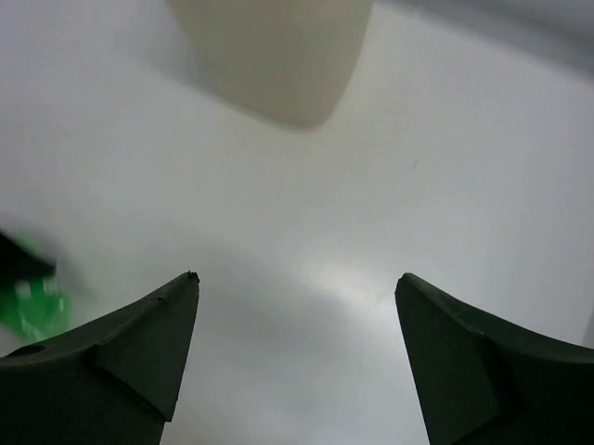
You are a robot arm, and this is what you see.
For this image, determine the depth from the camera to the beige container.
341 mm
